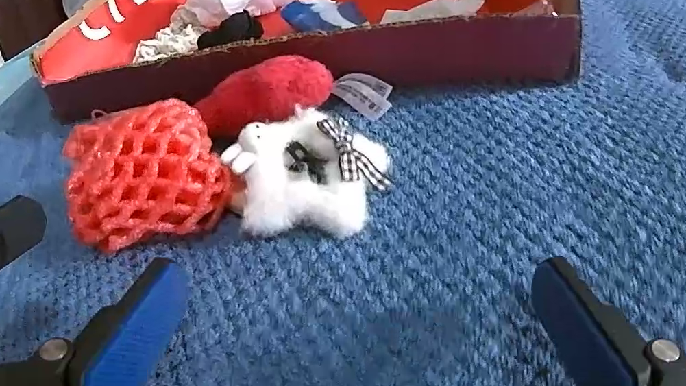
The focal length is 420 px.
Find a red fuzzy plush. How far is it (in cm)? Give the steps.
Location: (264, 92)
Edge pixels: (252, 66), (275, 121)
Size in the image = sqrt((275 - 252)**2 + (121 - 66)**2) = 60 px
True size ~ 2.7 cm
Distance = focal length * true size / size in the image = 420 * 2.7 / 60 = 18.9 cm
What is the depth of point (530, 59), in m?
0.189
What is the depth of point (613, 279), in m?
0.111
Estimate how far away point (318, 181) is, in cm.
15.9
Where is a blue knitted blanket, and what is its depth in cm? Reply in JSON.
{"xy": [562, 214], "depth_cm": 13.7}
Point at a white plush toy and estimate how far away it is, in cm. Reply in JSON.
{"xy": [309, 190], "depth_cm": 15.4}
